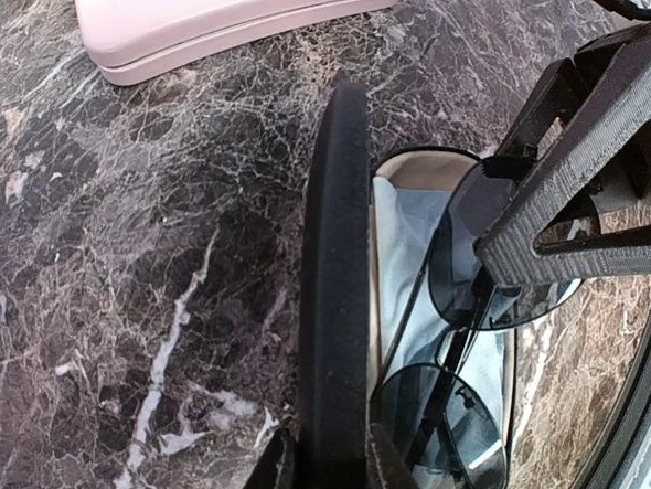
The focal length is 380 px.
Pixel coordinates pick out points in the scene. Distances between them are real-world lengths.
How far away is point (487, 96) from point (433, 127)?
0.045m

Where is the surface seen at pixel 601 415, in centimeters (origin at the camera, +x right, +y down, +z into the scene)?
(16.8, 10.4, 17.2)

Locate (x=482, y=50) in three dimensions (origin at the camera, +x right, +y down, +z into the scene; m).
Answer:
(0.093, -0.113, 0.189)

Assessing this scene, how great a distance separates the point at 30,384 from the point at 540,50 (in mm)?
338

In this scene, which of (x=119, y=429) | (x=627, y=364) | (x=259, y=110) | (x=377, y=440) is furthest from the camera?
(x=627, y=364)

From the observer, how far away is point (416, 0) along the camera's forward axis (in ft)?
0.608

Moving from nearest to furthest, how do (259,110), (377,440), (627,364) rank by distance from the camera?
(377,440) < (259,110) < (627,364)

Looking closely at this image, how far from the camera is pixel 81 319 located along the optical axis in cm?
12.8

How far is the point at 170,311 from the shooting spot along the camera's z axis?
137 mm

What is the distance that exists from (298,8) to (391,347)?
0.148 meters

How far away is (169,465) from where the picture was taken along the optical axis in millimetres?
126

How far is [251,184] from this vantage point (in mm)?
150

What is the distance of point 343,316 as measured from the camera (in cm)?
8.1

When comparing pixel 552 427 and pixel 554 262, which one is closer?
pixel 554 262

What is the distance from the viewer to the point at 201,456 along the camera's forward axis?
13.0 cm

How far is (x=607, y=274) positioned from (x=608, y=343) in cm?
14.4

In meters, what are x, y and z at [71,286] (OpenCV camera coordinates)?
(-0.103, 0.017, 0.129)

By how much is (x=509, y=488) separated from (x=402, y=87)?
21.3 cm

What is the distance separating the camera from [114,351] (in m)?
0.129

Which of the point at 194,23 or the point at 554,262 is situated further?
the point at 194,23

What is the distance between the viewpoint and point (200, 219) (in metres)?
0.144

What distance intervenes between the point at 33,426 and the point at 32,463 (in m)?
0.019

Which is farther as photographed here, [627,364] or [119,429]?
[627,364]
